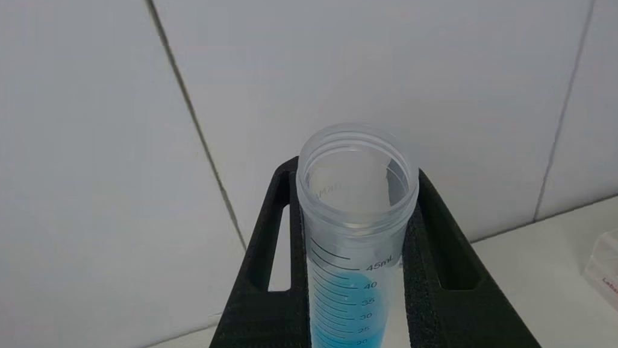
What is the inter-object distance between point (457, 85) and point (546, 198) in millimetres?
243

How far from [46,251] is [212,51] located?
25.0cm

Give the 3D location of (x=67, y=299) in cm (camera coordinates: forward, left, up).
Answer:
(40.7, 25.2, -13.1)

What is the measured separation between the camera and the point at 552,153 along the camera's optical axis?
449 millimetres

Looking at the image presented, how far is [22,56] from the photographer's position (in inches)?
10.34

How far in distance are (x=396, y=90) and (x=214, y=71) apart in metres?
0.158

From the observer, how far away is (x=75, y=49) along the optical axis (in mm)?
267

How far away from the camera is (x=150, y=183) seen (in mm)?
346

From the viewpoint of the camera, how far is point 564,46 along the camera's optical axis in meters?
0.373

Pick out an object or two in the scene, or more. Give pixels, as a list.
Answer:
- blue tube (354,253)

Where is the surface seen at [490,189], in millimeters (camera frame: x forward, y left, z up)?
(458, -218, -18)

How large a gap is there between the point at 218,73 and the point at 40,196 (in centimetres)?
18.6

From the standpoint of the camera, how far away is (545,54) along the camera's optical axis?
1.223ft

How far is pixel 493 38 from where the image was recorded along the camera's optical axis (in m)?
0.351

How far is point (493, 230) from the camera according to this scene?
0.511m

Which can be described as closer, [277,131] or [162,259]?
[277,131]

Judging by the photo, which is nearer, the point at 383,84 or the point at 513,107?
the point at 383,84
